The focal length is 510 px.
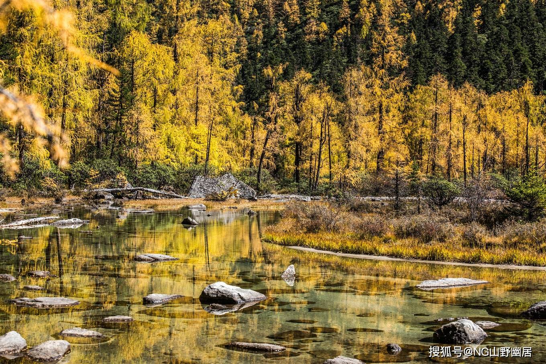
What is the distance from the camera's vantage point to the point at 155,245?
727 inches

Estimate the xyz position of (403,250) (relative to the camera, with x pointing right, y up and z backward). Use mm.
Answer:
(4541, -2386, -17594)

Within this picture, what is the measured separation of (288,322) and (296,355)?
173 cm

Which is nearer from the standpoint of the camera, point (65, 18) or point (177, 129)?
point (65, 18)

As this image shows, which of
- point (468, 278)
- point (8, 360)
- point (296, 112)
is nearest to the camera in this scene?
point (8, 360)

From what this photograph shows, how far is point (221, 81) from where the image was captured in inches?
2335

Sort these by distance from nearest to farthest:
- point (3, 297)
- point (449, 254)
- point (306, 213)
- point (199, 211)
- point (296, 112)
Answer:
1. point (3, 297)
2. point (449, 254)
3. point (306, 213)
4. point (199, 211)
5. point (296, 112)

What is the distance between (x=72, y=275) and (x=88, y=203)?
930 inches

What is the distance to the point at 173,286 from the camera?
1189 cm

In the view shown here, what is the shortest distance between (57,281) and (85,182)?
95.5ft

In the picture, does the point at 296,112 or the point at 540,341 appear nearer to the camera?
the point at 540,341

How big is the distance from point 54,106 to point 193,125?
16679 mm

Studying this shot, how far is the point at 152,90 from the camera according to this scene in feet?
171

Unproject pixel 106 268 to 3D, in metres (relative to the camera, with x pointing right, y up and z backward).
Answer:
(-4.51, -2.35, -13.74)

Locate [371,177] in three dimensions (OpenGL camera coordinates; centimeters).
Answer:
(913, 37, -4691)

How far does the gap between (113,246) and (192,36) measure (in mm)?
46303

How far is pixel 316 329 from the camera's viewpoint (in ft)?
28.8

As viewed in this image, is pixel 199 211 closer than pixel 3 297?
No

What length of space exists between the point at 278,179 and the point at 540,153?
32.0 metres

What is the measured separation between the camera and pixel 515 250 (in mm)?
16422

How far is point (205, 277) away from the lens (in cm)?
1309

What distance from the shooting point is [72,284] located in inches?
462

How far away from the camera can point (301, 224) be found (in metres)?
23.0
